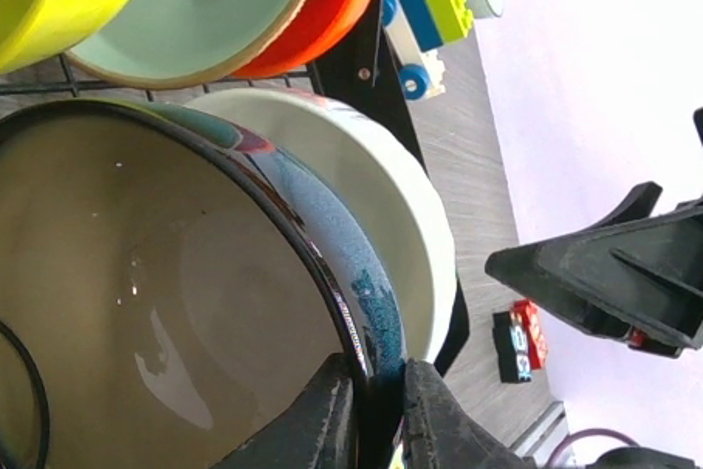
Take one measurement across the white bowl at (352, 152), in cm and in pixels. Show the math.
True size ≈ 8.0 cm
Edges: (263, 88), (453, 303)
Size in pixels = √((453 − 263)² + (303 − 88)²) = 287 px
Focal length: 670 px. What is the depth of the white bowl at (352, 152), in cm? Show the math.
Depth = focal length × true size ÷ size in pixels = 670 × 8.0 ÷ 287 = 18.7 cm
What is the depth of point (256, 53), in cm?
20.3
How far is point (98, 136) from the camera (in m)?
0.16
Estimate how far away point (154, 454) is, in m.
0.18
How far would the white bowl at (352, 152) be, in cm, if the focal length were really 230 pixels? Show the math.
Depth = focal length × true size ÷ size in pixels = 230 × 8.0 ÷ 287 = 6.4 cm
